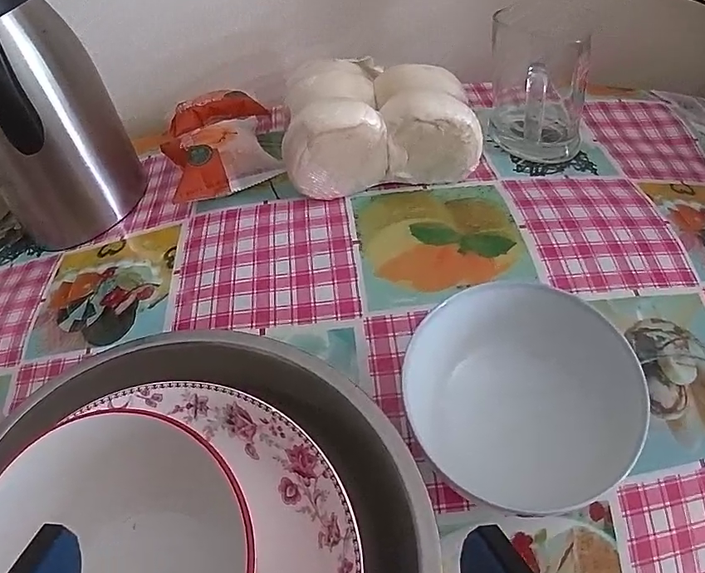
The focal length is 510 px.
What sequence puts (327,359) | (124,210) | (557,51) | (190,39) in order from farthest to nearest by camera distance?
(190,39), (124,210), (557,51), (327,359)

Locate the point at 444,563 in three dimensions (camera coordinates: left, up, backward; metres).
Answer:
(-0.047, -0.125, -0.208)

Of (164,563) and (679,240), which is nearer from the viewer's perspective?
(164,563)

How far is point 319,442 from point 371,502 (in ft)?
0.11

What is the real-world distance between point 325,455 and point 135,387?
0.325 ft

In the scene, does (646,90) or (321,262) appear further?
(646,90)

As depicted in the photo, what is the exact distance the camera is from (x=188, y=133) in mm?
424

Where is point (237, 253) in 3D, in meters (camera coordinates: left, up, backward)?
(0.081, 0.024, -0.358)

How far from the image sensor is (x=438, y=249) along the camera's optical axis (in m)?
0.34

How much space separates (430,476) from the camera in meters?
0.24

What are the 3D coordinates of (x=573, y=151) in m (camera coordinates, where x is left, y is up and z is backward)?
(-0.196, 0.125, -0.410)

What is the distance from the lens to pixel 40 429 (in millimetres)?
212

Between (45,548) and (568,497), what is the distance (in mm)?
197

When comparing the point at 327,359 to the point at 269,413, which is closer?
the point at 269,413

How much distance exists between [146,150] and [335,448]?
42.7cm

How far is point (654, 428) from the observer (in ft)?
0.80

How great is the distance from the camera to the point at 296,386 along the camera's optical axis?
214 millimetres

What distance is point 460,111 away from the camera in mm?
350

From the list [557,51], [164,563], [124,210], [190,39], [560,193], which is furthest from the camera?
[190,39]

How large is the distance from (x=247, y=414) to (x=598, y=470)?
0.16m

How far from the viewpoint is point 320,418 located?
0.664ft

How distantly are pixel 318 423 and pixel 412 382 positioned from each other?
0.05 metres

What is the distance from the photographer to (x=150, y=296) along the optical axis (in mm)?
343
